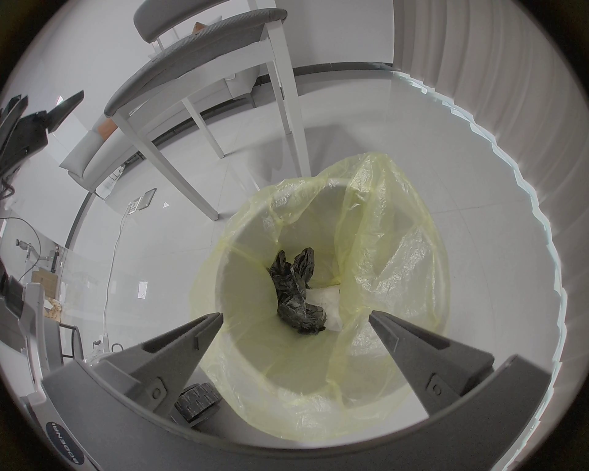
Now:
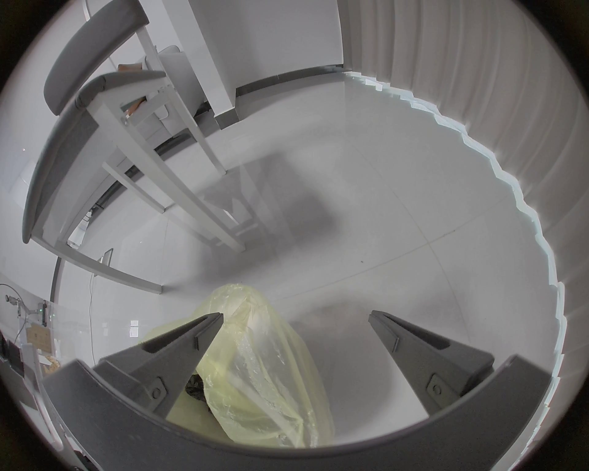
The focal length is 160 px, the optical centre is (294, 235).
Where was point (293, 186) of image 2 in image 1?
[353, 150]
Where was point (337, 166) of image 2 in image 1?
[389, 142]
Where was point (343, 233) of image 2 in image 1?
hidden
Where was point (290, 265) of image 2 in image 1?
hidden
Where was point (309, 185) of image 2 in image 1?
[366, 151]
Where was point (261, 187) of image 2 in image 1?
[325, 147]
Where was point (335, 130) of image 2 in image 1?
[386, 117]
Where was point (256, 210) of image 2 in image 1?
[321, 162]
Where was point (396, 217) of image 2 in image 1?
[434, 186]
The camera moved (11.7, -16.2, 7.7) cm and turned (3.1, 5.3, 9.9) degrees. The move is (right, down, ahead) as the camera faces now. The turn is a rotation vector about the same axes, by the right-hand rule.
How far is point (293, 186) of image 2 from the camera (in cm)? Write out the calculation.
In image 1: (353, 150)
Lens distortion: too large to triangulate
Estimated depth ≈ 48.6 cm
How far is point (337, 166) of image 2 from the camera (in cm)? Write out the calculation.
In image 1: (389, 142)
Lens distortion: too large to triangulate
Estimated depth ≈ 49.5 cm
